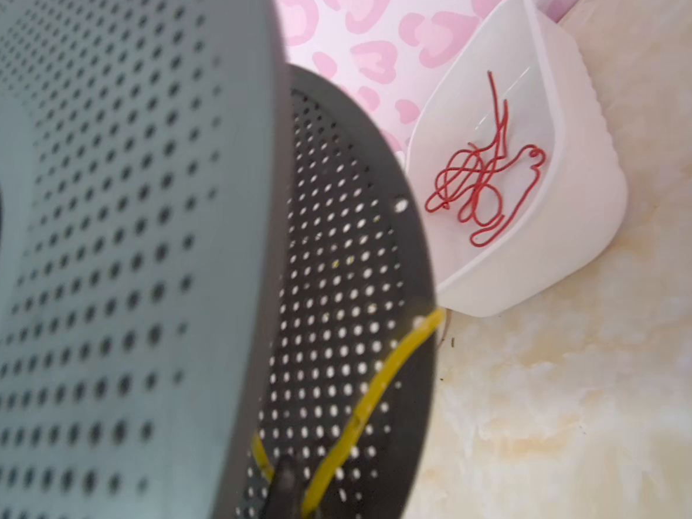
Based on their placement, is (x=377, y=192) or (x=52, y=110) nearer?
(x=52, y=110)

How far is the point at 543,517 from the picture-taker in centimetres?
22.9

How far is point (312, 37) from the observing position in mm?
487

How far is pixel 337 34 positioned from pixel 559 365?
16.19 inches

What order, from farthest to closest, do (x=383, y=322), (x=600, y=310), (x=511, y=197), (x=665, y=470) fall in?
(x=511, y=197)
(x=600, y=310)
(x=665, y=470)
(x=383, y=322)

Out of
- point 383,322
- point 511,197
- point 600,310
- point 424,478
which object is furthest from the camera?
point 511,197

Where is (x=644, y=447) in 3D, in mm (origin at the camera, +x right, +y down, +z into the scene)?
(136, 81, 200)

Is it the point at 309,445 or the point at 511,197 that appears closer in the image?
the point at 309,445

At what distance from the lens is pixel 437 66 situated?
49.0 cm

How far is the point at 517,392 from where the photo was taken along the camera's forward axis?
0.276 meters

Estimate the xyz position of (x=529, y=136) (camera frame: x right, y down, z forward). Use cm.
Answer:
(15.4, -9.8, 35.7)

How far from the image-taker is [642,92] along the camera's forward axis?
275 mm

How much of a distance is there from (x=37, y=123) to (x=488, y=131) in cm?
40.8

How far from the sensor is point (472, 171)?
37.8 cm

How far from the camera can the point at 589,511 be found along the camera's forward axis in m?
0.210

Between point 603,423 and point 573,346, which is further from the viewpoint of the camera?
point 573,346

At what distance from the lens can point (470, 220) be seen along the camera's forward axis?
1.275 feet

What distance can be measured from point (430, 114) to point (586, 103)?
0.609 feet

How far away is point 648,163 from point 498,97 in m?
0.192

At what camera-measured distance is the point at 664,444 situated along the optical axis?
194 millimetres

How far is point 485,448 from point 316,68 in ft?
1.481

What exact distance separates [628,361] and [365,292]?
18.4 centimetres

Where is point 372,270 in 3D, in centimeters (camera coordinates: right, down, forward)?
(0.6, 0.3, 10.6)
